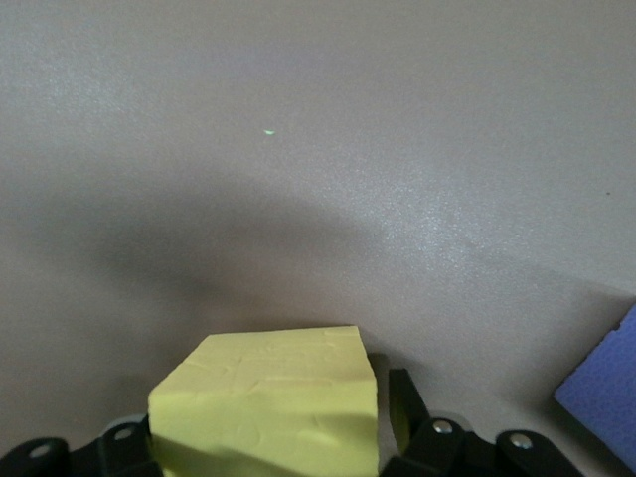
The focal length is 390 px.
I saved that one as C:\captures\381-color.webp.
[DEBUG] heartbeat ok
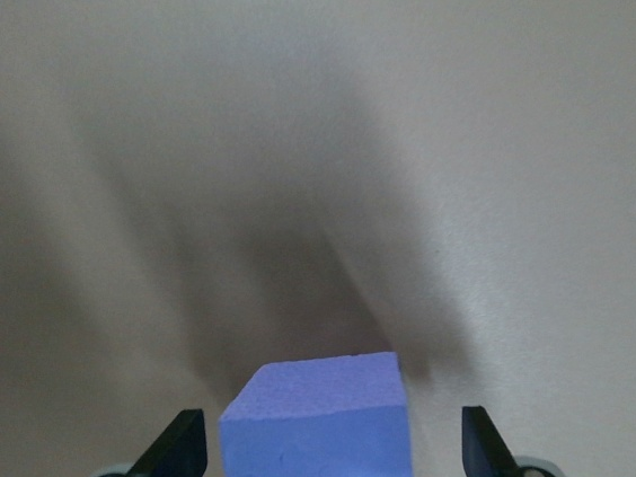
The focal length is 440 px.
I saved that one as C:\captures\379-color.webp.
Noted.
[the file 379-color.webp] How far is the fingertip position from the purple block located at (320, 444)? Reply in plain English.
That's about 0.034 m.
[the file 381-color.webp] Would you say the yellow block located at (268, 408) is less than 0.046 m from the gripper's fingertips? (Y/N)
N.
